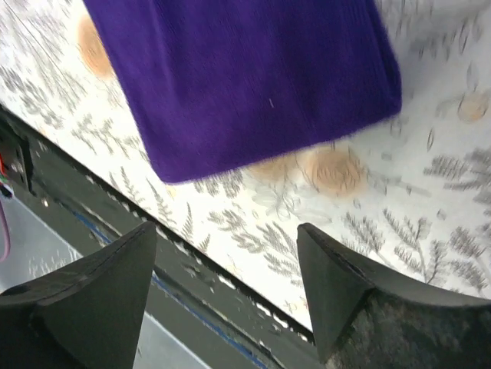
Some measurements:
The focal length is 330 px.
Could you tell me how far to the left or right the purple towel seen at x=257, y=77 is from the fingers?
Right by 1.5 centimeters
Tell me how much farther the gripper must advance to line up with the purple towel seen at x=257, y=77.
6.6 centimeters
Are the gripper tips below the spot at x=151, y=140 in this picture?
Yes
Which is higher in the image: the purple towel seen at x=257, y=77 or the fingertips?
The purple towel seen at x=257, y=77
